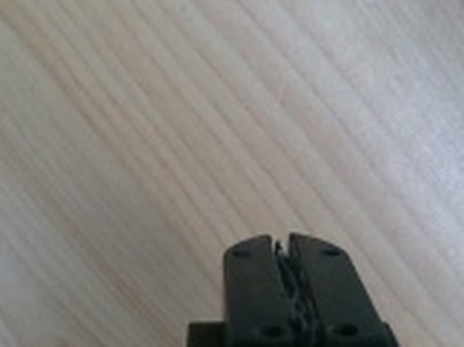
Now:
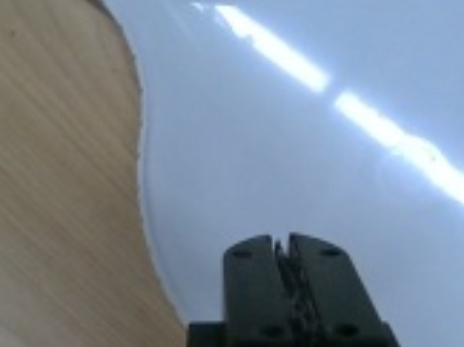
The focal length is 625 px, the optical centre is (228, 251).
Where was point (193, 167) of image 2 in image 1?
out of view
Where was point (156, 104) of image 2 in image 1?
out of view
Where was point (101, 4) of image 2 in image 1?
out of view
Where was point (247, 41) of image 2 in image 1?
out of view
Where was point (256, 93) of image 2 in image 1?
out of view
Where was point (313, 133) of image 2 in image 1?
out of view
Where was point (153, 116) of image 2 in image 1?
out of view
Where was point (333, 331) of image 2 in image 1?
on the gripper
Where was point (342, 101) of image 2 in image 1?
out of view
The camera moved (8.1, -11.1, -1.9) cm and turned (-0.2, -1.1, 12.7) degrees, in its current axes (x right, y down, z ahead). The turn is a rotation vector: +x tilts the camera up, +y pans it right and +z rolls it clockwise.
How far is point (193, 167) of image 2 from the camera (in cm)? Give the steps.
Match in image 1: out of view, so can't triangulate
Depth by eye ≈ 19.9 cm
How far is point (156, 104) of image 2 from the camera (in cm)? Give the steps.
Match in image 1: out of view, so can't triangulate
Depth by eye ≈ 19.9 cm
